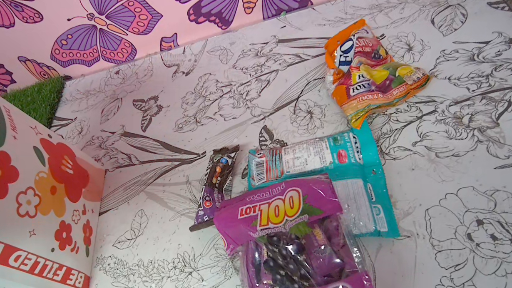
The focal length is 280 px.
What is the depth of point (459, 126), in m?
0.349
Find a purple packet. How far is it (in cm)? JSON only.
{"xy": [223, 156], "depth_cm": 39.3}
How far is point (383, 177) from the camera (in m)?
0.331
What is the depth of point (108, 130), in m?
0.559
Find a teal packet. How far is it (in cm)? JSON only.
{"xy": [343, 155], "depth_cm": 34.1}
